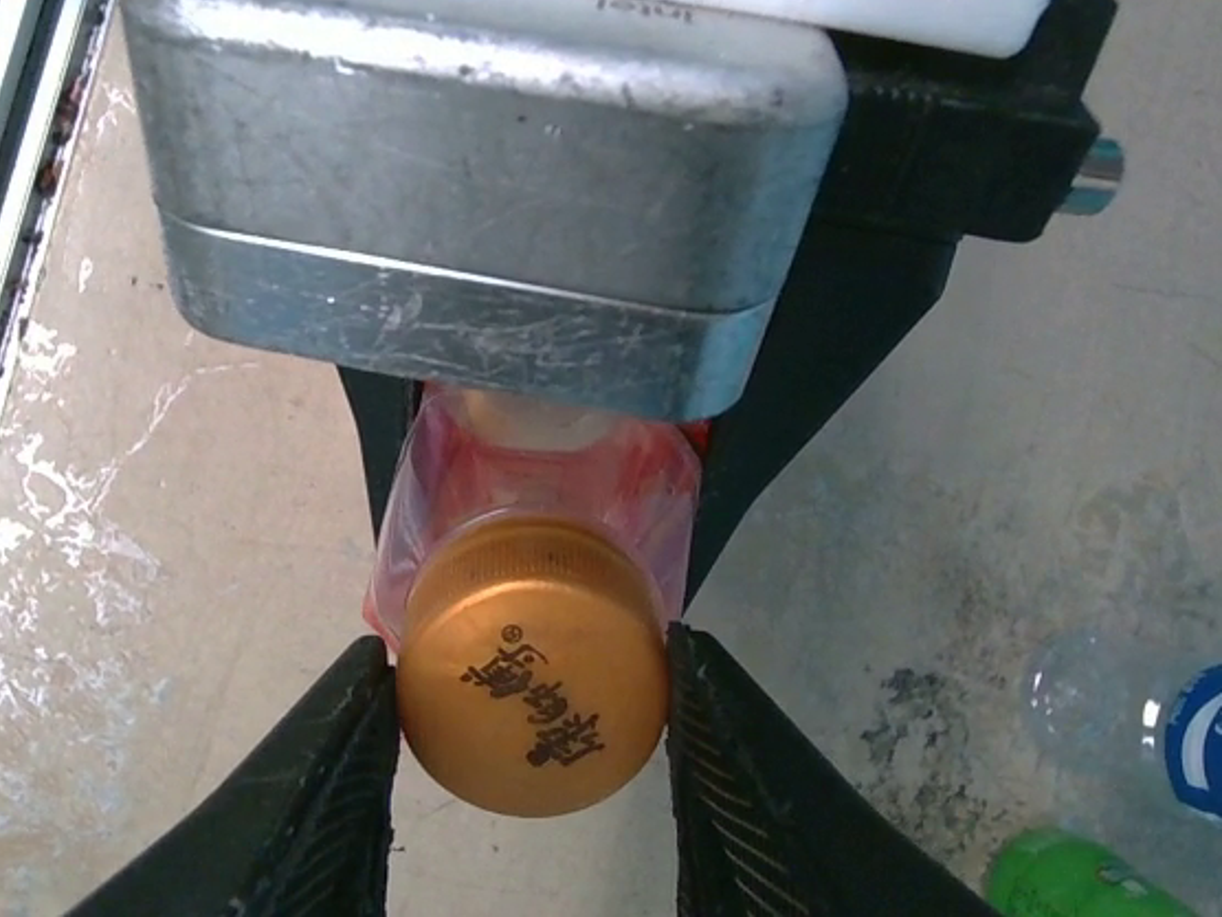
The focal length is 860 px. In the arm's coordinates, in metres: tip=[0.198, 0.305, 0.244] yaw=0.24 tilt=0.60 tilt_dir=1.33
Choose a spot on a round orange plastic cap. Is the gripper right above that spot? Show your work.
Round orange plastic cap: pixel (535, 693)
Going straight down, the gripper lands at: (532, 677)
Error right in the picture ≈ -0.002 m
Error up in the picture ≈ 0.000 m
Picture right, in the arm's axes = (cos(yaw), sin(yaw)) = (cos(0.24), sin(0.24)) = (0.971, 0.238)
Picture up, in the arm's axes = (-sin(yaw), cos(yaw)) = (-0.238, 0.971)
Move = error right * picture right + error up * picture up = -0.002 * (0.971, 0.238) + 0.000 * (-0.238, 0.971) = (-0.002, 0.000) m
New position = tip + move = (0.198, 0.305) + (-0.002, 0.000) = (0.196, 0.305) m
Length of the move = sqrt((-0.002)^2 + 0.000^2) = 0.002 m
Lined up (within 0.02 m)? 0.002 < 0.02, so yes
